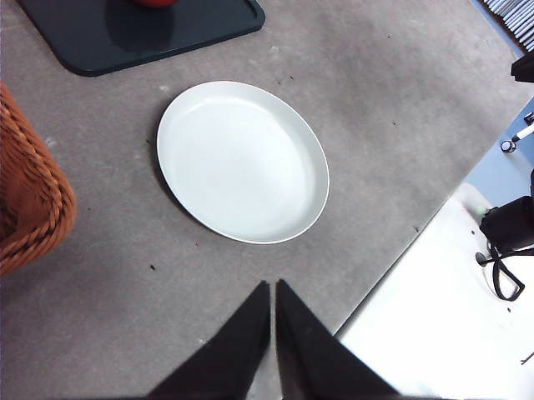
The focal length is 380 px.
> Looking at the picture, what's the actual width of the plate in inches?
7.4
> Of the two, the plate and the wicker basket, which is closest to the camera?
wicker basket
